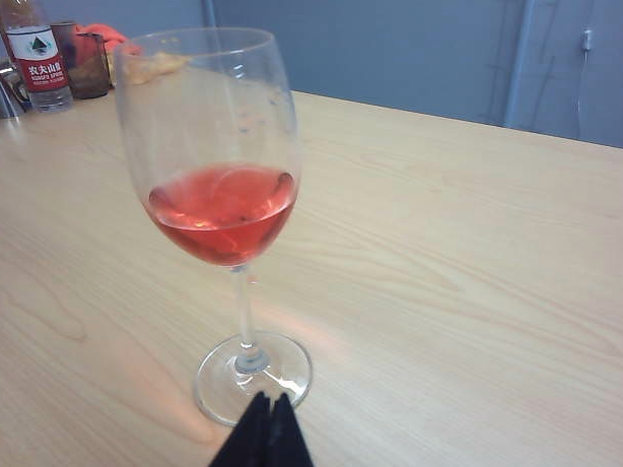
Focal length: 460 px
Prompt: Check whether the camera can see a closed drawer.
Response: No.

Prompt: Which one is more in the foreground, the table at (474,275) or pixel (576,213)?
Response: The table at (474,275).

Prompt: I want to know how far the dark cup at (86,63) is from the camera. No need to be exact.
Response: 35in.

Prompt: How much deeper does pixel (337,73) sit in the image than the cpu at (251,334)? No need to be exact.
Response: This photo doesn't show any cpu.

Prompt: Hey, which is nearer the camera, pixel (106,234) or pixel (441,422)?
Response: Pixel (441,422).

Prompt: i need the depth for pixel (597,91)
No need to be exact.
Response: 63in.

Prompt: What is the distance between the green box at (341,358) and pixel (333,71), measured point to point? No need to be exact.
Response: No green box in view, so I can't say.

